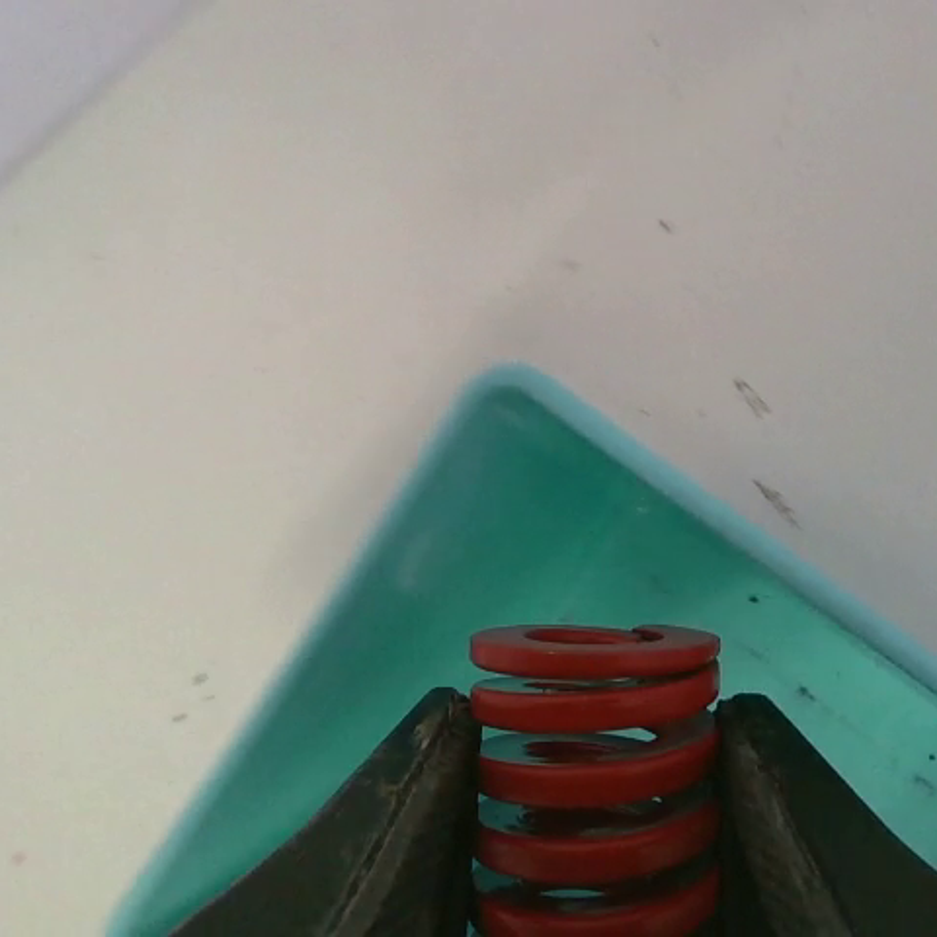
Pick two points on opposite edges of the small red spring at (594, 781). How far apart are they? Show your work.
Physical span ≈ 2.5 cm
Edges: (479, 781), (705, 781)
Span in pixels = 705 − 479 = 226 px
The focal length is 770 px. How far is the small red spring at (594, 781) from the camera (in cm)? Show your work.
Distance = focal length × physical span ÷ span in pixels = 770 × 2.5 ÷ 226 = 8.5 cm
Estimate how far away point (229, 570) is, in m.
0.198
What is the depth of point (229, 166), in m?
0.219
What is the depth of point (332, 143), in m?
0.209
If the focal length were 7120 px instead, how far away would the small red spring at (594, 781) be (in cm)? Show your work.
Distance = focal length × physical span ÷ span in pixels = 7120 × 2.5 ÷ 226 = 78.8 cm
